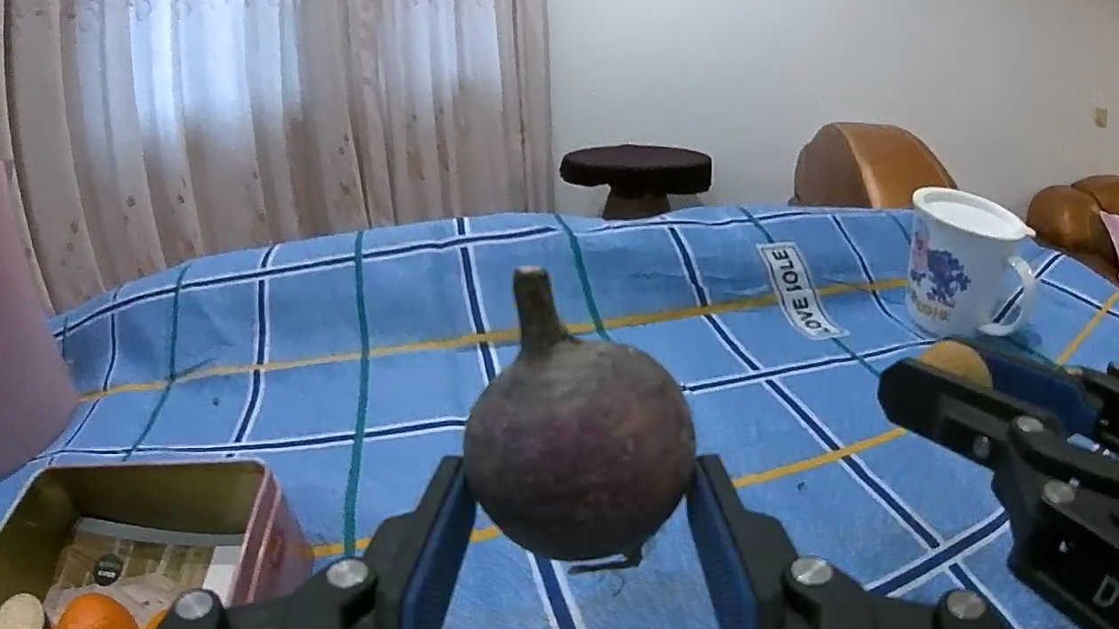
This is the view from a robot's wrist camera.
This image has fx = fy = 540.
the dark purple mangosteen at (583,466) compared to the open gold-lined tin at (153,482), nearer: dark purple mangosteen
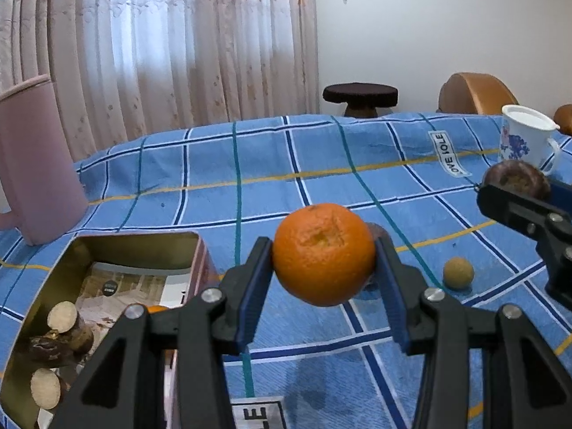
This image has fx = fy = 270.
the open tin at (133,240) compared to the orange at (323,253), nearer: orange
